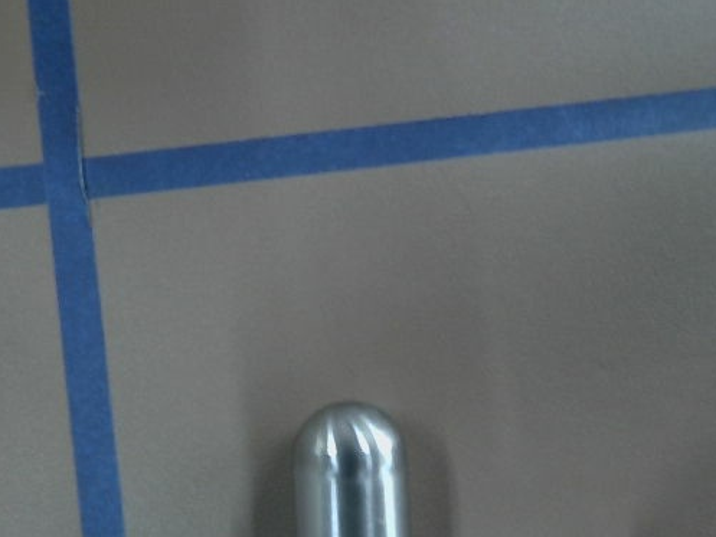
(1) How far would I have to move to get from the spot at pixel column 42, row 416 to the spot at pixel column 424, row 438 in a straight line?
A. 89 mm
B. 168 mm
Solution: A
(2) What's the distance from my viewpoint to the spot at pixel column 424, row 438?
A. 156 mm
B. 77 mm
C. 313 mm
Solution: A
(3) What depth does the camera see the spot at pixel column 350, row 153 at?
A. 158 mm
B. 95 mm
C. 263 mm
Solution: A
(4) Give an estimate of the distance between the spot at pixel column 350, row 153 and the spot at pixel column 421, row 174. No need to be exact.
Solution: 17 mm.
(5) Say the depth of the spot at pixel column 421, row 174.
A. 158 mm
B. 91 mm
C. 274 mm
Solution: A
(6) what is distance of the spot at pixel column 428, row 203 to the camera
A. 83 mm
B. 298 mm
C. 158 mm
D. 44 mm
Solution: C
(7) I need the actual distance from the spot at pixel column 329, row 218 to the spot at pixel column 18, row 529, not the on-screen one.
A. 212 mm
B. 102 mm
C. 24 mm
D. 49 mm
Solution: B
